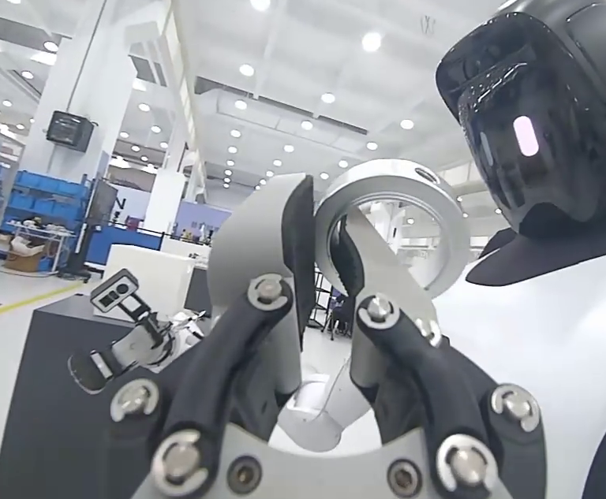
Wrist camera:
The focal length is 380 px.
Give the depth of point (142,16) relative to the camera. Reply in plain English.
That's 5.02 m.
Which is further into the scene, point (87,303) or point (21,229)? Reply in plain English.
Point (21,229) lies farther out.
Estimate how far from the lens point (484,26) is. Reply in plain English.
It's about 0.31 m away.
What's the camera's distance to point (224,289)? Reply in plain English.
The camera is 0.10 m from point (224,289).
